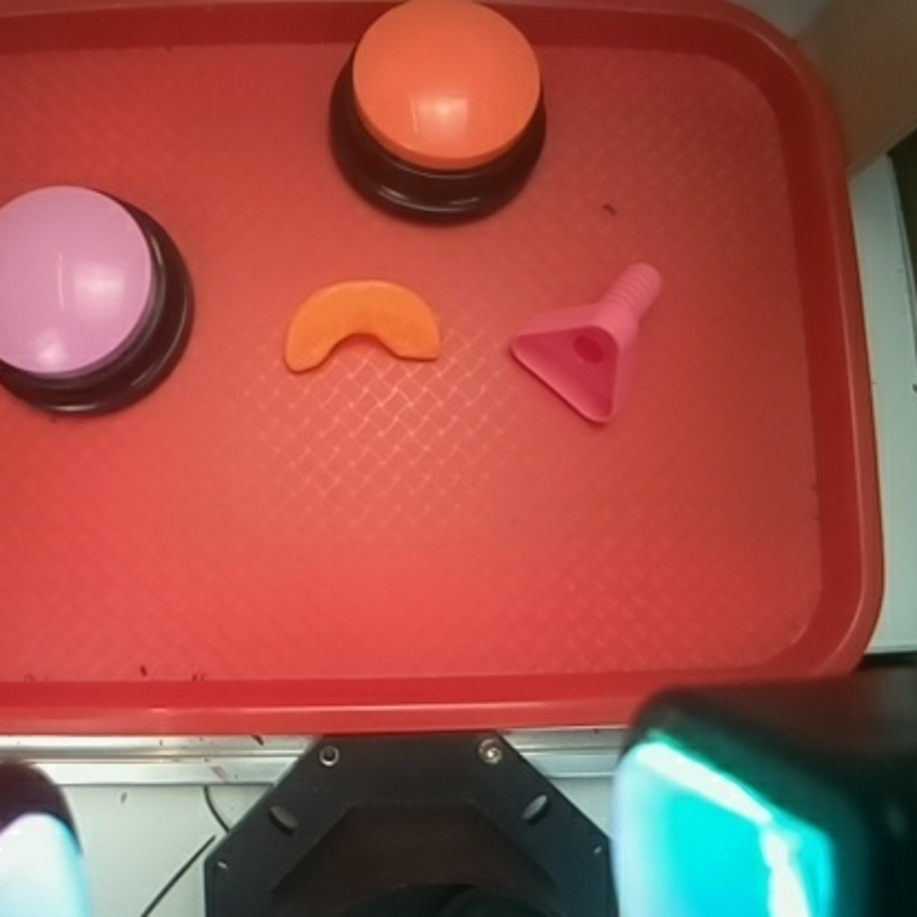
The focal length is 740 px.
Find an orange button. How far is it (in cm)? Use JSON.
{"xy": [442, 101], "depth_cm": 26.6}
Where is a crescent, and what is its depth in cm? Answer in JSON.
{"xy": [363, 325], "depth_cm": 28.2}
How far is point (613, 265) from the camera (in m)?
0.300
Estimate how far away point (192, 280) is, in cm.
29.4
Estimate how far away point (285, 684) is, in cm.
28.3
